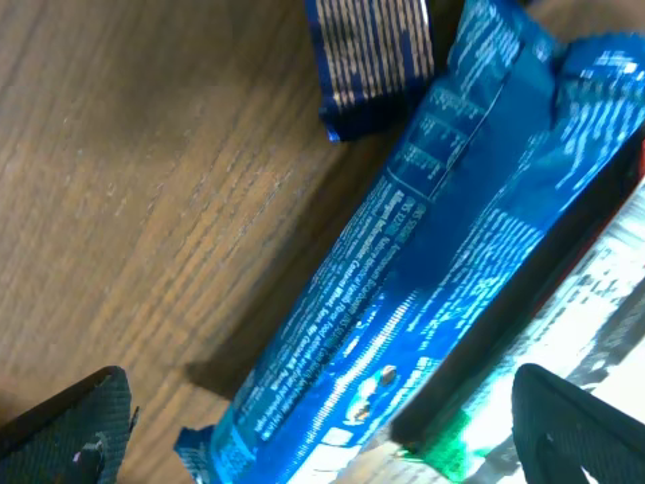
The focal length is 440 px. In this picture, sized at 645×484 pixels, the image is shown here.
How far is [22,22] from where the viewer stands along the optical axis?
0.147 metres

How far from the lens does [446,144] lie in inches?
4.26

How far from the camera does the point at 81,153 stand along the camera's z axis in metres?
0.157

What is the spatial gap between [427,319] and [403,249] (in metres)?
0.020

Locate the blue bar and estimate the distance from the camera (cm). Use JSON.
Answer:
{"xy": [453, 269], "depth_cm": 11.2}

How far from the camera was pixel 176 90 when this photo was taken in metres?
0.145

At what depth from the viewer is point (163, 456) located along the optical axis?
0.192 meters

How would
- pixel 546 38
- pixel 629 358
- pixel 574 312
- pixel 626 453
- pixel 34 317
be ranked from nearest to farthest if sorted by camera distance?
pixel 626 453, pixel 546 38, pixel 574 312, pixel 629 358, pixel 34 317

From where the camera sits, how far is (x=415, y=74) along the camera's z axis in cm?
11.9

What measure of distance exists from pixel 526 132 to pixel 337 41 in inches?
2.17

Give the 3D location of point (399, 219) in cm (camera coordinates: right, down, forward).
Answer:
(2.0, -0.6, 11.4)

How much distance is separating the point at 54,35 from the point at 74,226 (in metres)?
0.068

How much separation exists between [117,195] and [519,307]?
0.148m

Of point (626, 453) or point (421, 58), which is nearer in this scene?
point (626, 453)

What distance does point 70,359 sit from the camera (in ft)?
0.608

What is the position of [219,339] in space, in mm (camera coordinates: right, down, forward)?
(-40, 38, 170)

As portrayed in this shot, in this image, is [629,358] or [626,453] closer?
[626,453]

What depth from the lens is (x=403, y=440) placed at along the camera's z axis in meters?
0.169
